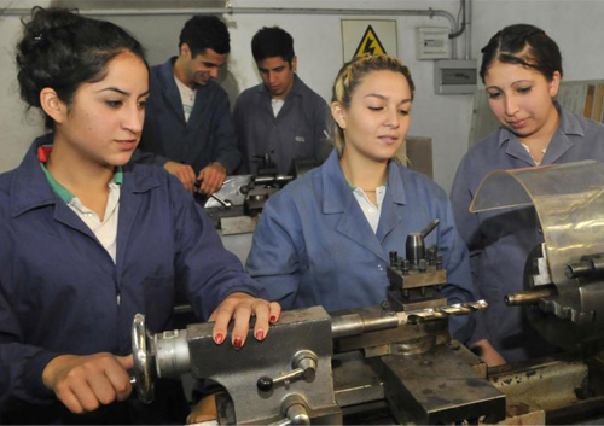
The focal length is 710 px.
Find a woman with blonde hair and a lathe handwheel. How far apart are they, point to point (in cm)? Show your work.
Woman with blonde hair: at (358, 205), depth ≈ 169.4 cm
Lathe handwheel: at (141, 360), depth ≈ 108.0 cm
Offset in the image plane ≈ 45.0 cm
Depth offset = 169.4 − 108.0 = 61.4 cm
Distance = √(offset in the image plane² + depth offset²) = √(45.0² + 61.4²) = 76.1 cm
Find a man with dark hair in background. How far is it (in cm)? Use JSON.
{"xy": [192, 110], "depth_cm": 293.2}
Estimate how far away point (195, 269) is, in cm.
152.8
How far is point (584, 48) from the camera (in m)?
3.042
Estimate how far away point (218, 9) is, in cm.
347.6
